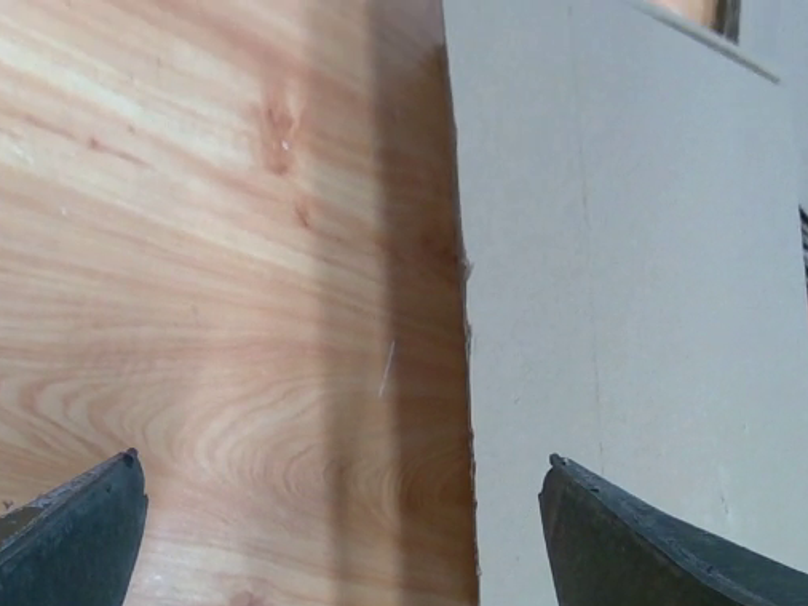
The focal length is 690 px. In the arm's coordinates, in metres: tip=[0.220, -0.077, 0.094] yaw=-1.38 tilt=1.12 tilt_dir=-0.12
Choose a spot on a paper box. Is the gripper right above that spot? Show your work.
Paper box: at (636, 320)
Going straight down, the gripper lands at: (191, 475)
Gap right in the picture ≈ 0.149 m
Gap up in the picture ≈ 0.061 m
Picture right, in the arm's axes = (cos(yaw), sin(yaw)) = (cos(-1.38), sin(-1.38)) = (0.190, -0.982)
Picture up, in the arm's axes = (-sin(yaw), cos(yaw)) = (0.982, 0.190)
Move = gap right × picture right + gap up × picture up = 0.149 × (0.190, -0.982) + 0.061 × (0.982, 0.190) = (0.088, -0.135) m
Goal = tip + move = (0.220, -0.077) + (0.088, -0.135) = (0.308, -0.212) m
Distance to move = √(0.088² + (-0.135)²) = 0.161 m
Lined up (within 0.02 m)? 0.161 ≥ 0.02, so no
